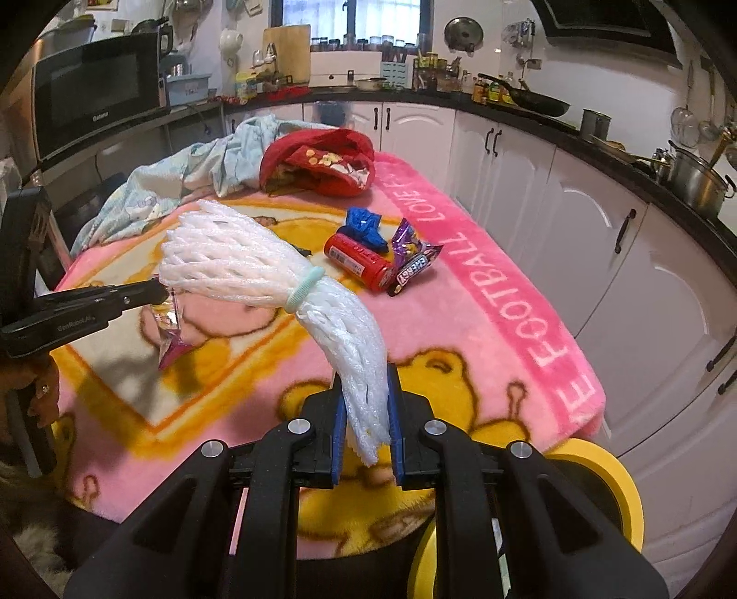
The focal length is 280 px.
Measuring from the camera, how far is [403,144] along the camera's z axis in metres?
1.373

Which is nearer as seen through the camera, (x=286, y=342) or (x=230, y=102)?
(x=286, y=342)

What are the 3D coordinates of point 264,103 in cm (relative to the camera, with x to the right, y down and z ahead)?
(-52.1, -102.0, 111.9)

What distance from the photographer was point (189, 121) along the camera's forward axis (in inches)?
42.40

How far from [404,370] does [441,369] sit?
3.2 cm

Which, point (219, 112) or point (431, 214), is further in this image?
point (219, 112)

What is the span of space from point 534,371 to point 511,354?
0.098 feet

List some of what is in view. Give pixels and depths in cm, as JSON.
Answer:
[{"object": "small candy wrapper", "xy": [168, 330], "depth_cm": 18.2}]

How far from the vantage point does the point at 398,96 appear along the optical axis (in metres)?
1.194

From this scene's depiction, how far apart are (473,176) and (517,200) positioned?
15.66 inches

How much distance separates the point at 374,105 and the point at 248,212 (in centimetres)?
119.2

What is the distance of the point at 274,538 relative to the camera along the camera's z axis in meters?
0.040

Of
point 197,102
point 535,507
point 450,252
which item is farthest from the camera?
point 197,102

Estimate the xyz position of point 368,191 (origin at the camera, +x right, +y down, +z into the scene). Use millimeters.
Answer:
(4, -208, 504)

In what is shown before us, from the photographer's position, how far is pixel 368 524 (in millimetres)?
152

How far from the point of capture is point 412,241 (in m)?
0.318

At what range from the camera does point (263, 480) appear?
0.181 feet

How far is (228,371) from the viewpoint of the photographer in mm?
220
